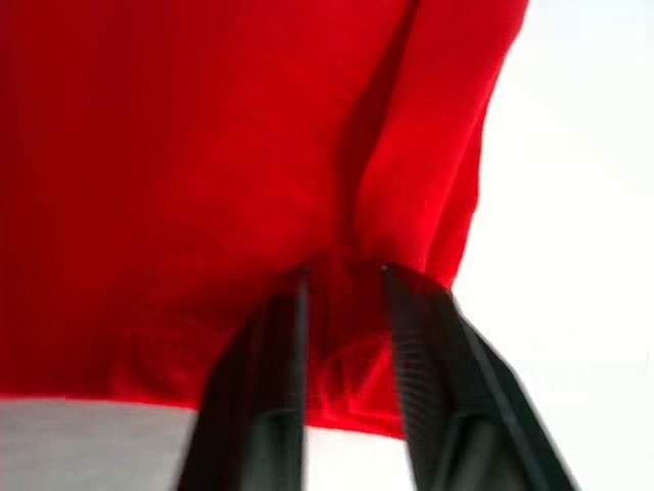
Operator: how far is the point at (301, 282) from the point at (312, 165) in real life
Use metres. Tell me briefly.
Robot: Around 0.041 meters.
Operator: The point at (134, 362) and the point at (308, 195): how much farther off is the second one (metres)? Tell me briefly.
Robot: About 0.027 meters.
Operator: If you measured straight from the point at (134, 362) to the point at (361, 229) with a ruler, what would you get (metres)? Tell me briefly.
Robot: Close to 0.061 meters.
